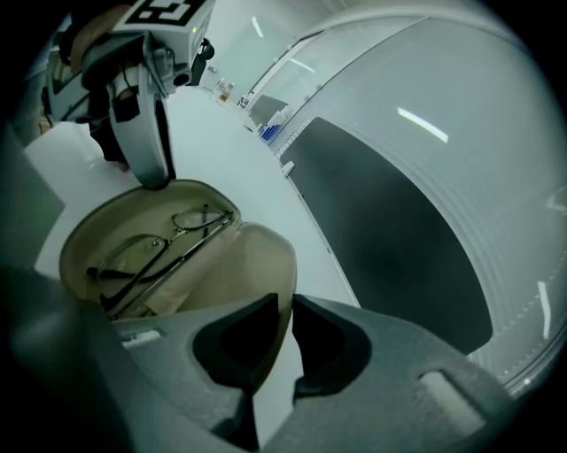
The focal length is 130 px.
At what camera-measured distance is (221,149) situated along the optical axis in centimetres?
29.8

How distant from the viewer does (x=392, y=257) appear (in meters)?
0.212

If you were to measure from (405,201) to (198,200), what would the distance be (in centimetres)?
34.9

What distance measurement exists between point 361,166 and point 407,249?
213 millimetres

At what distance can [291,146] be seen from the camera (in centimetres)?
48.4

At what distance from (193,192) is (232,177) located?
5.54 inches

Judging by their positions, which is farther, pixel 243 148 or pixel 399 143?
pixel 243 148

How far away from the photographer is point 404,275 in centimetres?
19.0

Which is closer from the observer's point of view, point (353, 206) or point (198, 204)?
point (198, 204)

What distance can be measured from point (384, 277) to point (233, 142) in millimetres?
552

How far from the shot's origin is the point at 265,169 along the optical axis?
0.402 metres

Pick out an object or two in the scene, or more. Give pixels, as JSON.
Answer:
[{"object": "open cream glasses case", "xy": [258, 266]}]

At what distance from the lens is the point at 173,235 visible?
0.107m

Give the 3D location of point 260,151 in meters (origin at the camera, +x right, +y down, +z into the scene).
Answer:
(-0.100, -0.318, 0.502)

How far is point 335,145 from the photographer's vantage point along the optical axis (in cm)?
34.7

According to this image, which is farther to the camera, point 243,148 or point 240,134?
point 240,134

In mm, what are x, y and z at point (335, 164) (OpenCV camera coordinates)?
(140, -181, 339)

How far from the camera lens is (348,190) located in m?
0.302
